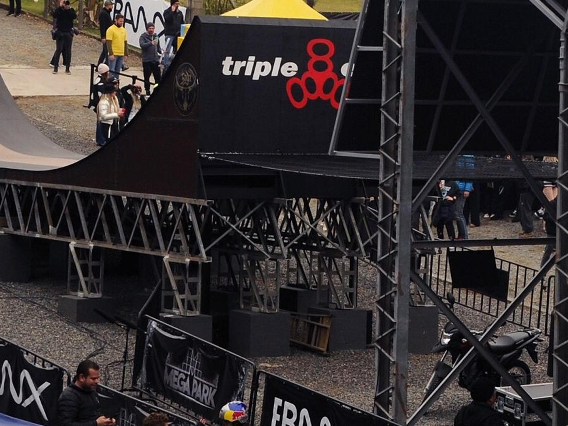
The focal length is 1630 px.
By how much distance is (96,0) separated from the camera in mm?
49660

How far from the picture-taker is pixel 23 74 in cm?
4079

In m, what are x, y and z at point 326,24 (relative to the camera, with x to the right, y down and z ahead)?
(0.57, -2.56, 22.20)

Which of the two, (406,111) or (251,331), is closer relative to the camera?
(406,111)

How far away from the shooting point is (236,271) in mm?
23803

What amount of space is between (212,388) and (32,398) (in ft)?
6.15

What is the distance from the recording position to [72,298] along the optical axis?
938 inches

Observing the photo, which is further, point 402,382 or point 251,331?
point 251,331

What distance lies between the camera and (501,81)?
63.2 feet

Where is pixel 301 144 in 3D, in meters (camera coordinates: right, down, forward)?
(0.24, -0.94, 22.27)

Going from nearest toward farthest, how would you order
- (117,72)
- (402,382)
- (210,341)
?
(402,382) < (210,341) < (117,72)

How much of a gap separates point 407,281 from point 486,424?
413cm

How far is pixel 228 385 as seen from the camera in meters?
16.7

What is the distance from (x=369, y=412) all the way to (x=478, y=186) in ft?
59.7

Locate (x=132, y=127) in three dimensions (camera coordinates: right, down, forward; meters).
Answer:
(-2.11, -1.19, 23.06)

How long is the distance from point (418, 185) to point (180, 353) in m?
7.72

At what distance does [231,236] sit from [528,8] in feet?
21.5

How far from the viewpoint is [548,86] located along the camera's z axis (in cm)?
1943

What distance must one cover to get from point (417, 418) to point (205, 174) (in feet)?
19.4

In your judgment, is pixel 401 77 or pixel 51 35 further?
pixel 51 35

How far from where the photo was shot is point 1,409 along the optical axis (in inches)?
670

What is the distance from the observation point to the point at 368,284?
27632 millimetres

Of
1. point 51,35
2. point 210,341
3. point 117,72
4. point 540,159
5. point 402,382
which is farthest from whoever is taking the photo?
point 51,35
